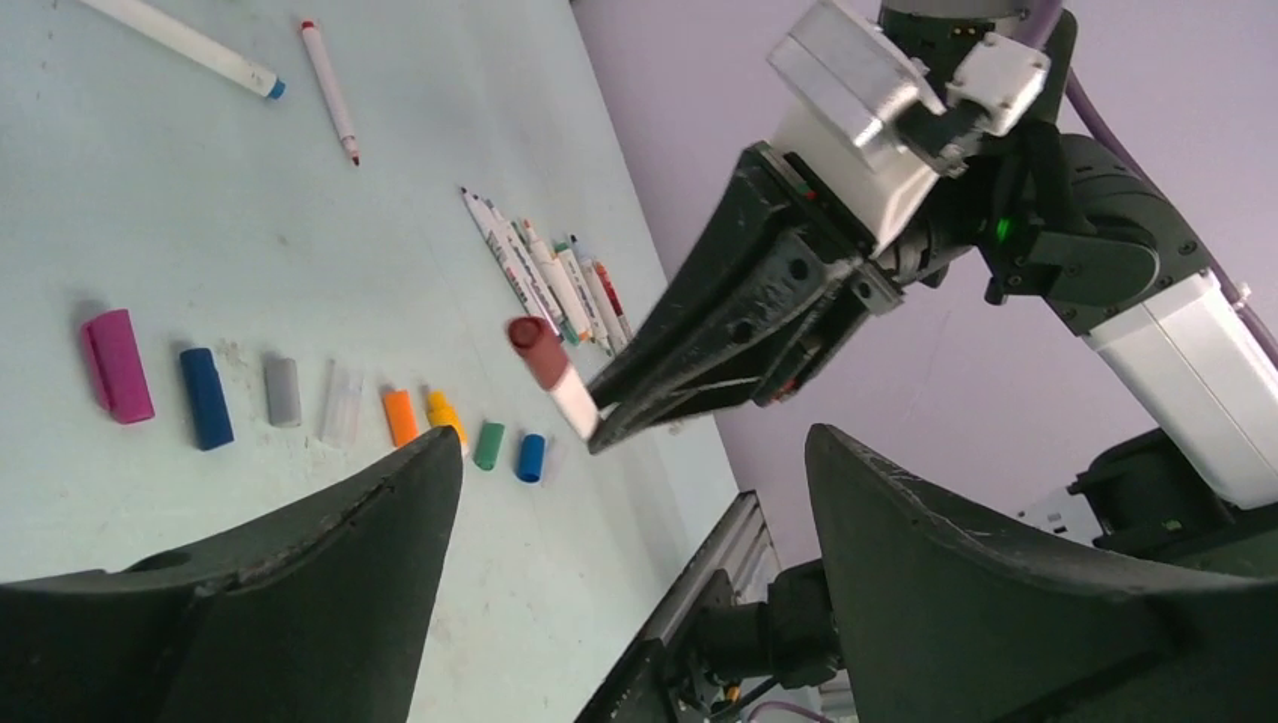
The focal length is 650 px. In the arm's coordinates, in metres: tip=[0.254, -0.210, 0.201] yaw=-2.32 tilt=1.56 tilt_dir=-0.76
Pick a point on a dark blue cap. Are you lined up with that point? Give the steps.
Dark blue cap: pixel (534, 443)
Where the gripper would land if lowered vertically: (147, 589)
Offset right in the picture ≈ 0.186 m
Offset up in the picture ≈ 0.157 m
Picture right, in the arm's axes = (cos(yaw), sin(yaw)) = (cos(-2.32), sin(-2.32)) = (-0.681, -0.732)
Picture up, in the arm's axes = (-sin(yaw), cos(yaw)) = (0.732, -0.681)
Move = offset right × picture right + offset up × picture up = 0.186 × (-0.681, -0.732) + 0.157 × (0.732, -0.681) = (-0.012, -0.243) m
Target = tip + move = (0.254, -0.210) + (-0.012, -0.243) = (0.242, -0.453) m
Length of the move = √((-0.012)² + (-0.243)²) = 0.243 m
Lined up (within 0.02 m)? 0.243 ≥ 0.02, so no
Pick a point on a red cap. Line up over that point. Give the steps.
Red cap: pixel (529, 332)
Where the gripper would land if lowered vertically: (147, 589)
Offset right in the picture ≈ -0.011 m (measured parallel to the ground, though from here the point appears right of the landing spot)
Offset up in the picture ≈ 0.036 m
Picture right, in the arm's axes = (cos(yaw), sin(yaw)) = (cos(-2.32), sin(-2.32)) = (-0.681, -0.732)
Picture up, in the arm's axes = (-sin(yaw), cos(yaw)) = (0.732, -0.681)
Move = offset right × picture right + offset up × picture up = -0.011 × (-0.681, -0.732) + 0.036 × (0.732, -0.681) = (0.034, -0.016) m
Target = tip + move = (0.254, -0.210) + (0.034, -0.016) = (0.288, -0.226) m
Length of the move = √(0.034² + (-0.016)²) = 0.038 m
Lined up before the move (within 0.02 m)? 0.038 ≥ 0.02, so no
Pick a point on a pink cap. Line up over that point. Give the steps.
Pink cap: pixel (109, 339)
Where the gripper would land if lowered vertically: (147, 589)
Offset right in the picture ≈ -0.053 m
Offset up in the picture ≈ 0.072 m
Picture right, in the arm's axes = (cos(yaw), sin(yaw)) = (cos(-2.32), sin(-2.32)) = (-0.681, -0.732)
Picture up, in the arm's axes = (-sin(yaw), cos(yaw)) = (0.732, -0.681)
Move = offset right × picture right + offset up × picture up = -0.053 × (-0.681, -0.732) + 0.072 × (0.732, -0.681) = (0.089, -0.010) m
Target = tip + move = (0.254, -0.210) + (0.089, -0.010) = (0.343, -0.220) m
Length of the move = √(0.089² + (-0.010)²) = 0.090 m
Lined up before the move (within 0.02 m)? 0.090 ≥ 0.02, so no
